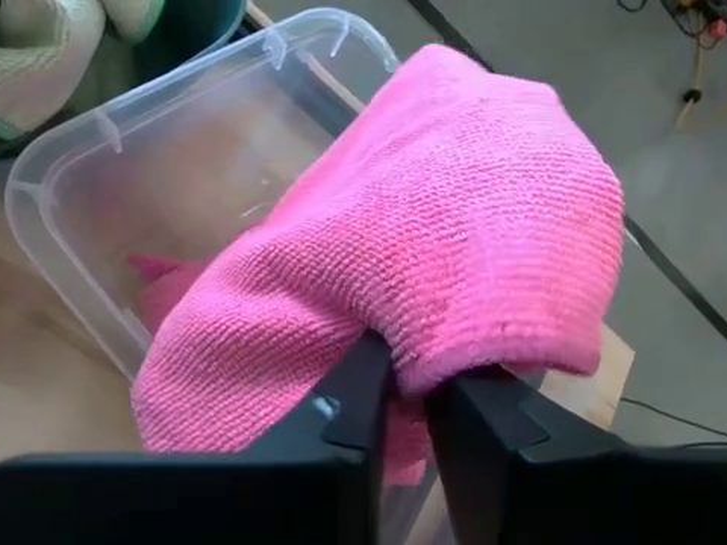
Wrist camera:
Operator: Which lies at the greater depth: the bright pink towel at (402, 241) or point (724, 330)?
Robot: Point (724, 330)
Operator: Between point (268, 444) and point (361, 205), how much farther out is the latter?
Robot: ~5 centimetres
Operator: Estimate the camera's range to point (153, 170).
Robot: ~23 centimetres
Operator: Distance to point (73, 200) exceeds distance to point (208, 298) by how much?
Robot: ~8 centimetres
Operator: In this picture, how far from the camera is point (717, 306)?
Robot: ~199 centimetres
Operator: How far do you reckon point (153, 170) is from the bright pink towel at (402, 241)?
Robot: ~17 centimetres
Operator: Point (73, 200) and point (717, 306): distance?
Robot: ~239 centimetres
